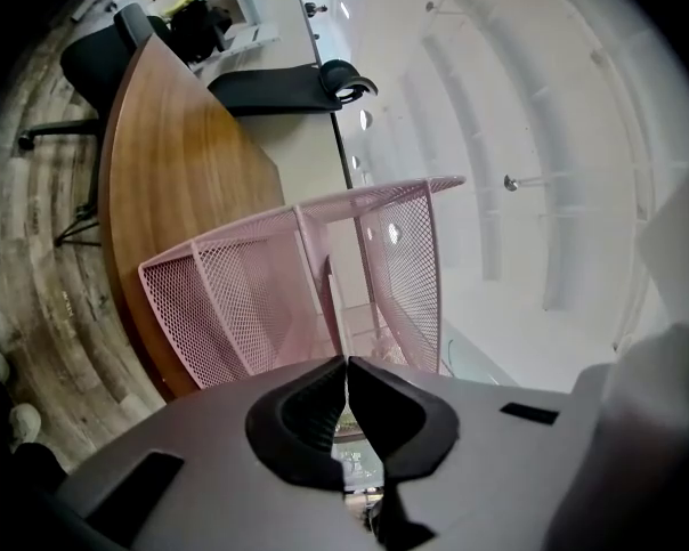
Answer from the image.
Measure pixel x=224, y=306 to pixel x=266, y=204, straight line. Report lengths in m.
0.41
Which is the closer of the two, pixel x=266, y=204 or pixel x=199, y=362?
pixel x=199, y=362
Tell me the distance between pixel x=460, y=127 and pixel x=290, y=184. Report lengths in m.
3.69
Estimate how far from the lens pixel x=224, y=306 is. Report lengths in m.
0.11
Estimate depth: pixel x=442, y=180. Report lengths in m.
0.11
Judging from the image, how far is pixel x=213, y=139 from pixel x=199, y=362, in m?
0.34
